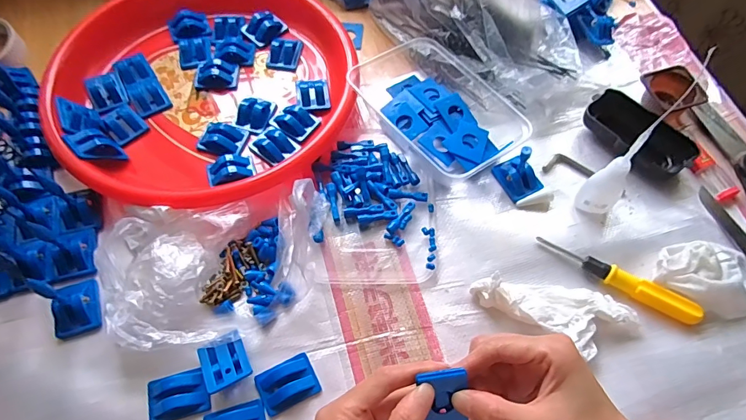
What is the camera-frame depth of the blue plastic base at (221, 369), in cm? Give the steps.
Edge pixels: (202, 373), (248, 358)
Real size across the view ≈ 3.8 cm
Size in the image = √((248 − 202)² + (373 − 358)²) = 48 px
Focal length ≈ 430 px
Distance from the camera = focal length × real size / size in the image = 430 × 3.8 / 48 = 34.0 cm
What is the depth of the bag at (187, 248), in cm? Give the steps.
Edge pixels: (95, 264), (320, 265)
Real size across the view ≈ 18.4 cm
Size in the image = √((320 − 95)² + (265 − 264)²) = 225 px
Distance from the camera = focal length × real size / size in the image = 430 × 18.4 / 225 = 35.2 cm
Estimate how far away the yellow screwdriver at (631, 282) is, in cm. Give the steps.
Edge pixels: (536, 237), (703, 321)
Real size across the view ≈ 16.3 cm
Size in the image = √((703 − 536)² + (321 − 237)²) = 187 px
Distance from the camera = focal length × real size / size in the image = 430 × 16.3 / 187 = 37.5 cm
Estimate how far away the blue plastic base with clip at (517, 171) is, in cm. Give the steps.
Edge pixels: (492, 175), (531, 149)
Real size across the view ≈ 4.4 cm
Size in the image = √((531 − 492)² + (175 − 149)²) = 47 px
Distance from the camera = focal length × real size / size in the image = 430 × 4.4 / 47 = 40.3 cm
